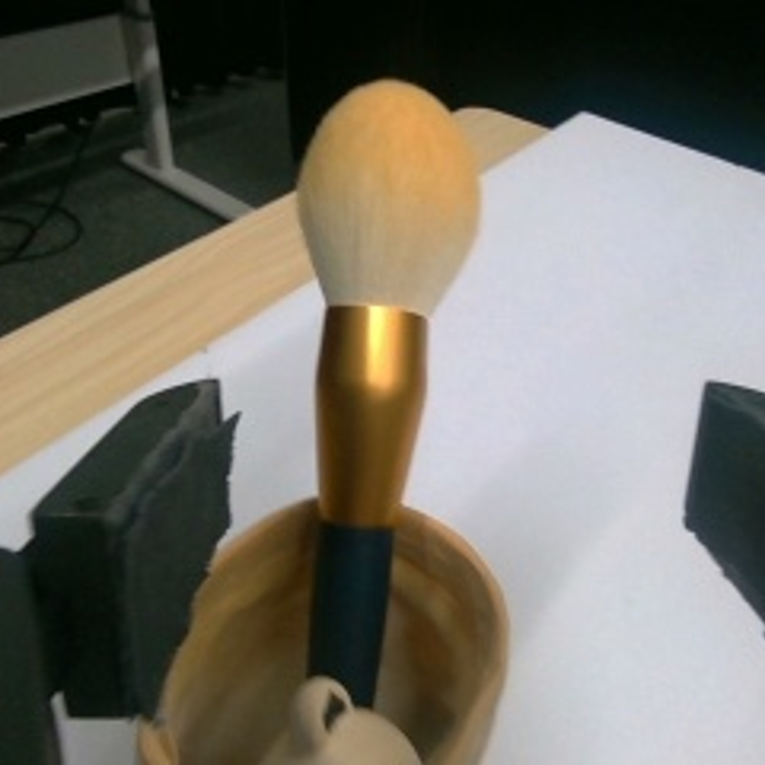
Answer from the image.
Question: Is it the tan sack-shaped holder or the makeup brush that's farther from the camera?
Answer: tan sack-shaped holder

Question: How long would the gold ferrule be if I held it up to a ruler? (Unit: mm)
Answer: 45

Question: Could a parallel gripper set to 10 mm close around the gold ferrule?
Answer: Nope.

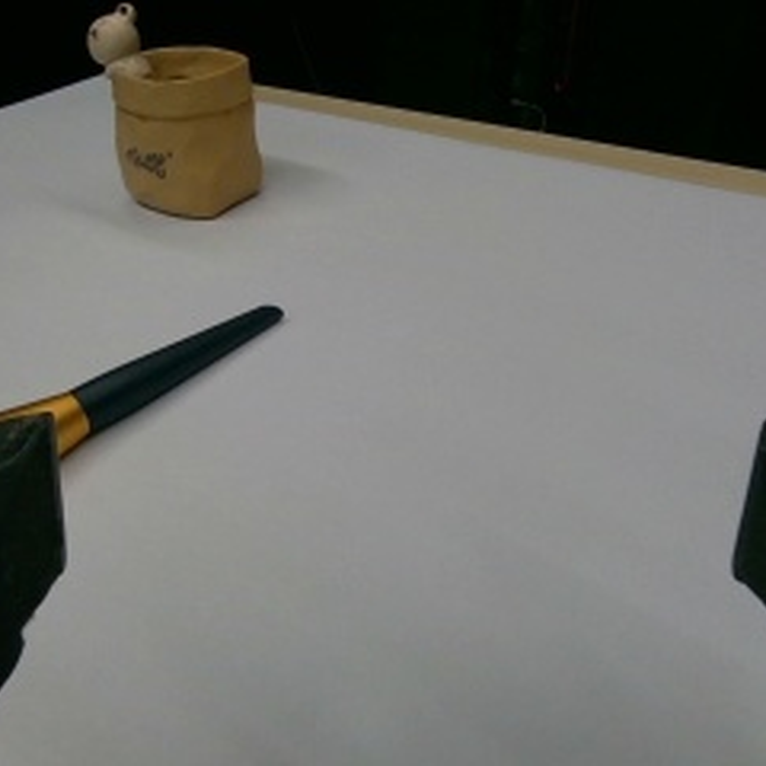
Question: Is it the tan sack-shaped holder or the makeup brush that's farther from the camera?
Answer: tan sack-shaped holder

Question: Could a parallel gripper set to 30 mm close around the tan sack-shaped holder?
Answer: Nope.

